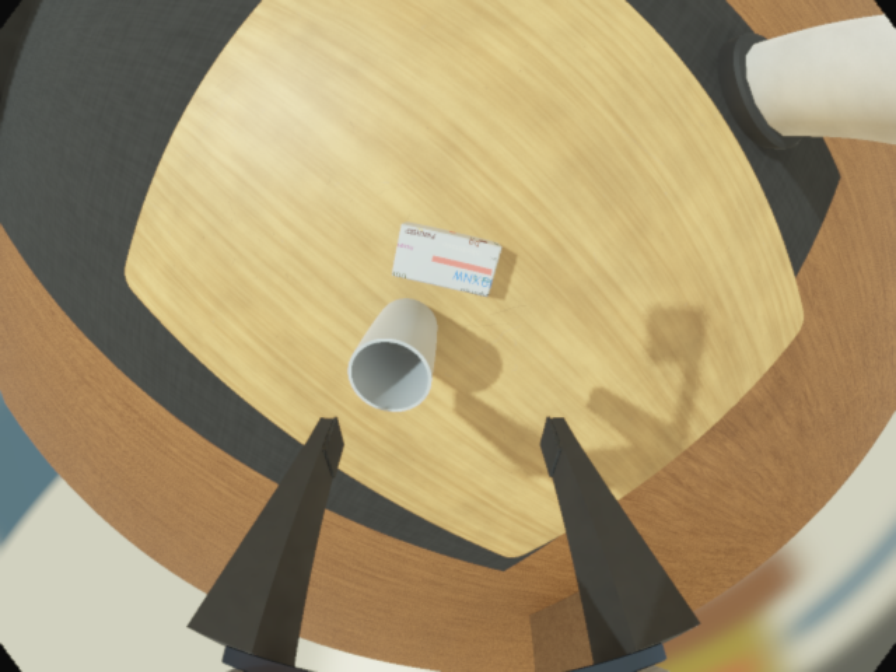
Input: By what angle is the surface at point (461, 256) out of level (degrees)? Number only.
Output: 0
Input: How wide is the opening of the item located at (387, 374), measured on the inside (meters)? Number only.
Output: 0.037
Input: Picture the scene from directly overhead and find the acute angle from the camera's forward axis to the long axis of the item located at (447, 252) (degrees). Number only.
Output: 81
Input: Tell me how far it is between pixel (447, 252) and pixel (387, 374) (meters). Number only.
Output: 0.076
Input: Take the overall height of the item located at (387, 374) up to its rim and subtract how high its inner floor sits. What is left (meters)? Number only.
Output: 0.059
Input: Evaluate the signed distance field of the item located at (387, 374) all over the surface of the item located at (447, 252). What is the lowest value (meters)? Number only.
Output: 0.016
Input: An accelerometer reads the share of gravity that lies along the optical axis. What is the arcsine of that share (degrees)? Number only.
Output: 66
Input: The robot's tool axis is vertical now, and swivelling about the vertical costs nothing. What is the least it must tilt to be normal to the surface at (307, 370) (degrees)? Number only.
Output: 0
